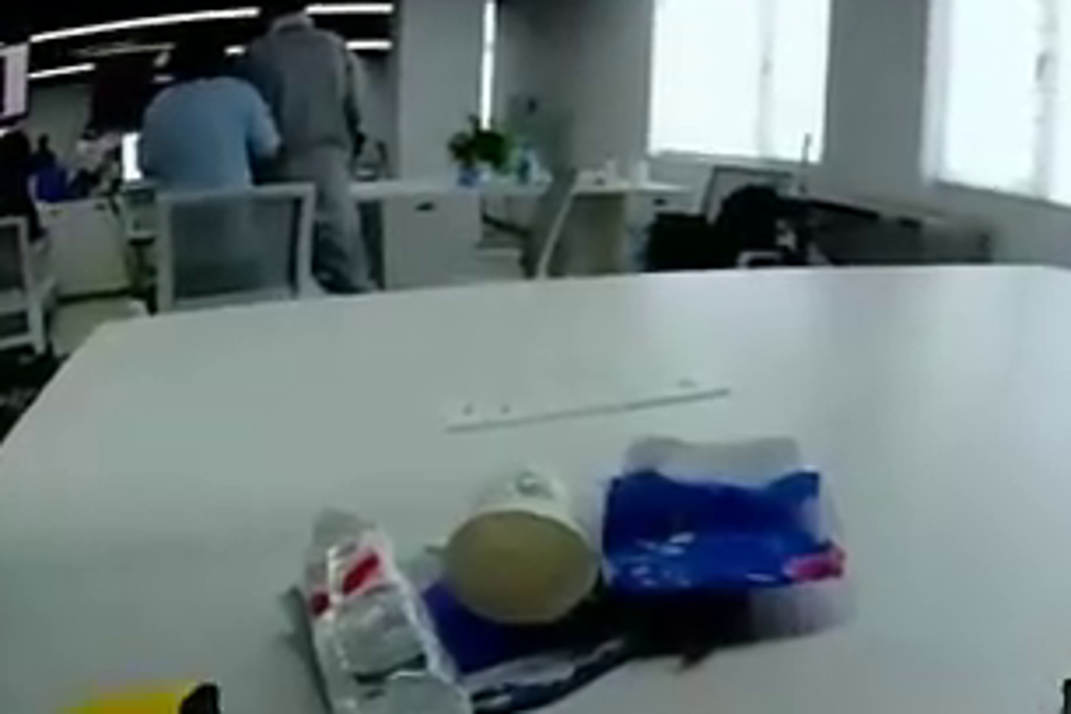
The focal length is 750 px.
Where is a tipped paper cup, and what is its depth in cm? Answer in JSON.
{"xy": [523, 547], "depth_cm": 35.3}
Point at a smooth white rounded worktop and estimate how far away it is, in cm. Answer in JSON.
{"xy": [932, 656], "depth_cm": 35.9}
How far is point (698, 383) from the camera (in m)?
0.787
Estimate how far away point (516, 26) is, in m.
6.247
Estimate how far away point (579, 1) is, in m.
5.263
